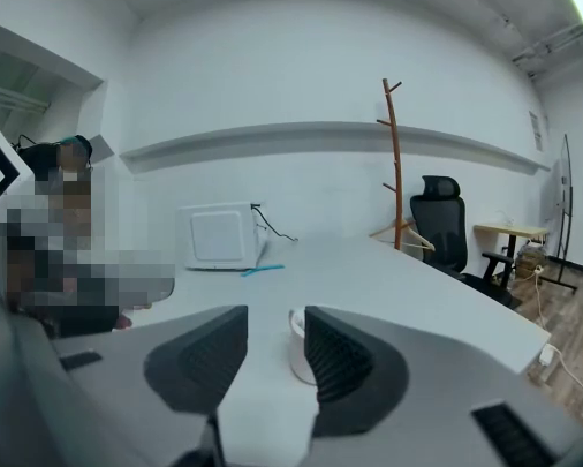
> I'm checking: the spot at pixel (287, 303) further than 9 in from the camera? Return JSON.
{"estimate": true}
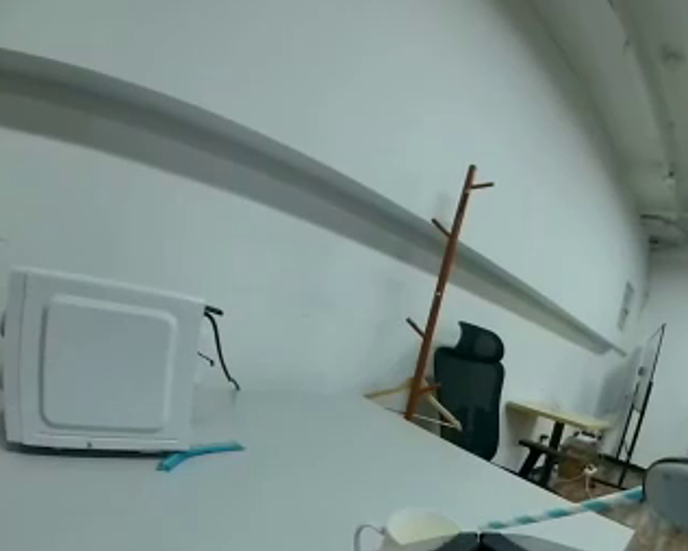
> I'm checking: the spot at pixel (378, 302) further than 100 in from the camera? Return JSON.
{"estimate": false}
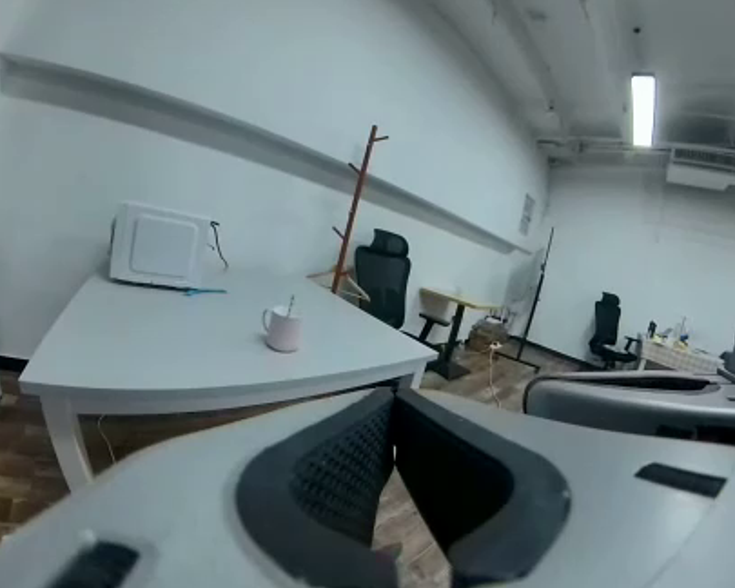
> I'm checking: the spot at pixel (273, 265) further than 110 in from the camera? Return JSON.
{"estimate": false}
